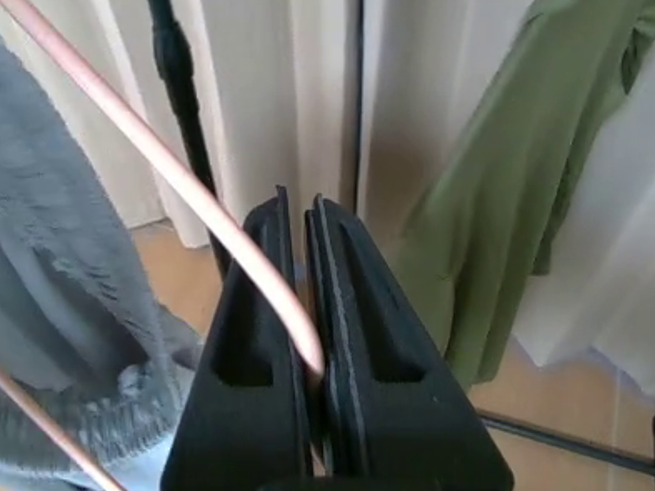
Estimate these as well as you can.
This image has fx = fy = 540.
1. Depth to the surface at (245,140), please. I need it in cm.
86 cm
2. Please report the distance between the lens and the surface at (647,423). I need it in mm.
1037 mm
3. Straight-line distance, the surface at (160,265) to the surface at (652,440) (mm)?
1018 mm
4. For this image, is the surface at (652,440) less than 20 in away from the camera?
No
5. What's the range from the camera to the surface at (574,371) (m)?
1.08 m
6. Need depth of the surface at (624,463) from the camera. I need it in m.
1.00 m
